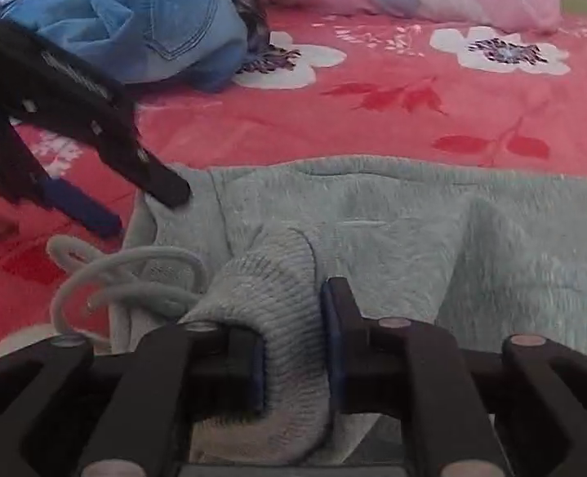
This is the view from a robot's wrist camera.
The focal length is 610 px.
Q1. From this vantage point, how far off is the spot at (x=362, y=2)?
A: 36.7 inches
B: 19.0 inches
C: 9.9 inches
D: 5.1 inches
A1. A

Q2. Of the spot at (x=198, y=138) and the spot at (x=255, y=365), which lies nearer to the camera?
A: the spot at (x=198, y=138)
B: the spot at (x=255, y=365)
A2. B

Q3. Which is closer to the camera if you compare the spot at (x=224, y=369) and the spot at (x=558, y=463)?
A: the spot at (x=224, y=369)
B: the spot at (x=558, y=463)
A3. B

Q4. The spot at (x=185, y=31) is how far from the camera?
A: 23.2 inches
B: 13.7 inches
A4. A

